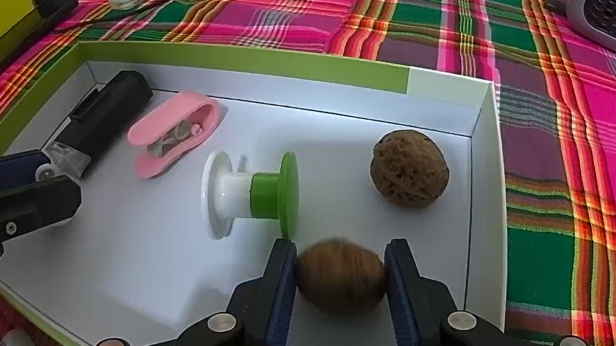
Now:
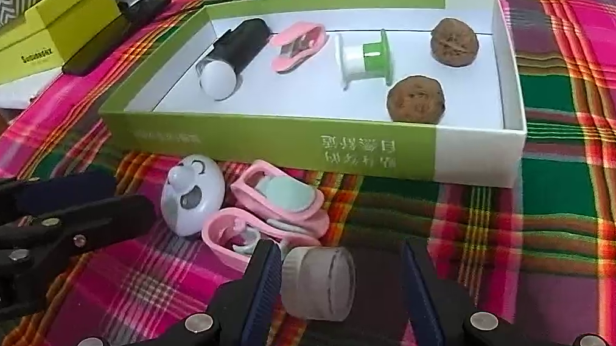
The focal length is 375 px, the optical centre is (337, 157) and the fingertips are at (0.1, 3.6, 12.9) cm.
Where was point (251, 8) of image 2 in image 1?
[133, 52]
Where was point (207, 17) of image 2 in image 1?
[84, 56]
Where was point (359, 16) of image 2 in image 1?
[275, 86]
